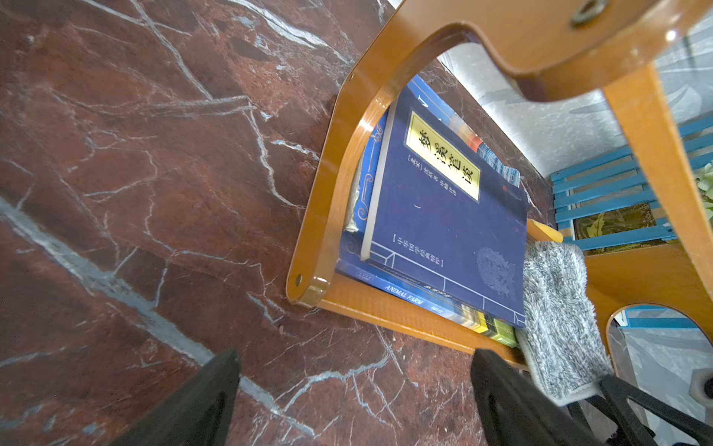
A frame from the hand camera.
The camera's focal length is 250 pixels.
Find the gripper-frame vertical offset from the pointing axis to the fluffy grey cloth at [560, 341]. down by 10.7 cm
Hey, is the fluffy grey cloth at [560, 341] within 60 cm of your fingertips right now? yes
